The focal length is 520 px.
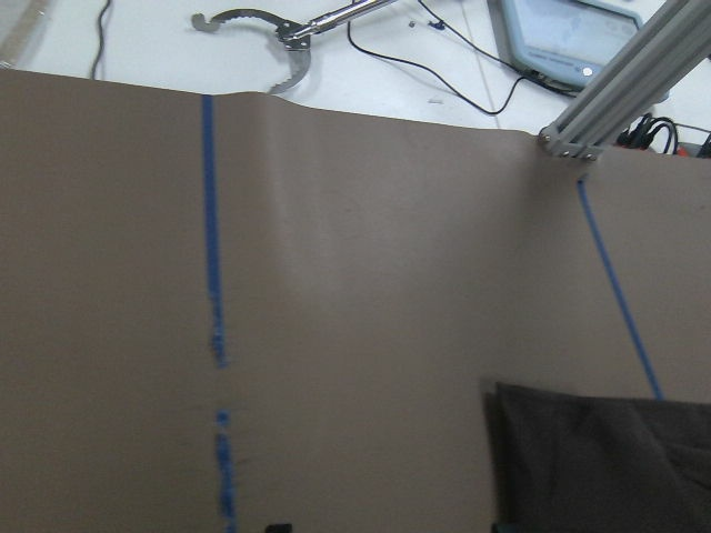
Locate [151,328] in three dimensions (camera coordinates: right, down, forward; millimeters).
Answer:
(-148, 42, 375)

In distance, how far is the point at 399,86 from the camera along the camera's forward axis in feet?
2.353

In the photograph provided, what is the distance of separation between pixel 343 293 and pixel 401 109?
1.187 feet

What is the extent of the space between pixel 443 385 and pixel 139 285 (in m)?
0.250

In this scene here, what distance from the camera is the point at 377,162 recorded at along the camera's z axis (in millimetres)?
507

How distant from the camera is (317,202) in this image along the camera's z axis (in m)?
0.466

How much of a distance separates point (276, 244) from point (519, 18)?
0.645m

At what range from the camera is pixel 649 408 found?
475mm

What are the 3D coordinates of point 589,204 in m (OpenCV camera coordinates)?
(0.258, -0.072, 0.572)

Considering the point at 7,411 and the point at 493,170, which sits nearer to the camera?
the point at 7,411

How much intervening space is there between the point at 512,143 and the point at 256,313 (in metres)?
0.352

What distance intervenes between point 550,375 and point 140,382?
337 millimetres

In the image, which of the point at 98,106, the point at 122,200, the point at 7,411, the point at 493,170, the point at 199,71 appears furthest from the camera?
the point at 199,71

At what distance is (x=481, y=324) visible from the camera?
46.0 centimetres

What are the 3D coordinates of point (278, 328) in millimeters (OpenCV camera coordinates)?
(-61, 46, 403)

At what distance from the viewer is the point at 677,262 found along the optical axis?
57.4 centimetres

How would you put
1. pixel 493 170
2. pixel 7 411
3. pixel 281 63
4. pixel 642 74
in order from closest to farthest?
pixel 7 411 → pixel 642 74 → pixel 493 170 → pixel 281 63

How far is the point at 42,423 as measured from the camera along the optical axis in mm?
328

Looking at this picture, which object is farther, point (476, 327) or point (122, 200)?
point (476, 327)

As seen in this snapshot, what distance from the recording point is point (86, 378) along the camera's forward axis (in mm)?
347

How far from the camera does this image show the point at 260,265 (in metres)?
0.422

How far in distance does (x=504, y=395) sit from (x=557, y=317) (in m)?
0.106

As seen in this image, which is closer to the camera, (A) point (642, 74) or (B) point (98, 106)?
(B) point (98, 106)
